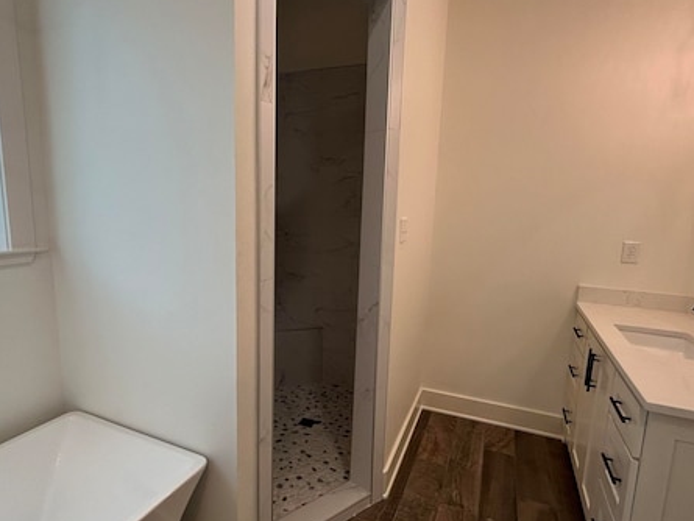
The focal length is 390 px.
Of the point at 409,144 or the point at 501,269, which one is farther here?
the point at 501,269

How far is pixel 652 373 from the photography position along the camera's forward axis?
137 centimetres

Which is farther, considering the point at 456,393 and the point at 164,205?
the point at 456,393

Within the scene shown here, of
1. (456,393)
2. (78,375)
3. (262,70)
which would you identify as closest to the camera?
(262,70)

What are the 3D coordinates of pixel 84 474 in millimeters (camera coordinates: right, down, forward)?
(-877, 715, 1247)

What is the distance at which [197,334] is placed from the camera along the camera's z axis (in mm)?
1230

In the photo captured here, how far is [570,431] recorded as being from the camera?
222cm

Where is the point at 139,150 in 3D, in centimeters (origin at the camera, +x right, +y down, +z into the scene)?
(-67, -35, 123)

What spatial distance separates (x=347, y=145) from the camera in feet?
9.07

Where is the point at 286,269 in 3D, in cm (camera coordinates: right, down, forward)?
(-49, 7, 302)

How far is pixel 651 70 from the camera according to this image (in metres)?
2.12

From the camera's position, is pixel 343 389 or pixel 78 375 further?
pixel 343 389

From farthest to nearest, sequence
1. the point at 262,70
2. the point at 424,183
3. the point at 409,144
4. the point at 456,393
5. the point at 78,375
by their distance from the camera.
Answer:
the point at 456,393
the point at 424,183
the point at 409,144
the point at 78,375
the point at 262,70

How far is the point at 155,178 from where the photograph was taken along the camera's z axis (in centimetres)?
122

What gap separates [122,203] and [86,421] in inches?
33.5

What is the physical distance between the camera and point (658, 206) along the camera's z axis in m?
2.18

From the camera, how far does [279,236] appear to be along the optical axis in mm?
3000

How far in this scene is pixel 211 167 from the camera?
113 centimetres

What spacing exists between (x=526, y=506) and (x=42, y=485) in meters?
2.00

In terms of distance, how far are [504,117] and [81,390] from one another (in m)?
2.53

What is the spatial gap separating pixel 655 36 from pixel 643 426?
1.95 m

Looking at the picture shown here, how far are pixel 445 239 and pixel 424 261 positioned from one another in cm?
25

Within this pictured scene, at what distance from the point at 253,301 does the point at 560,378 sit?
2.05 m
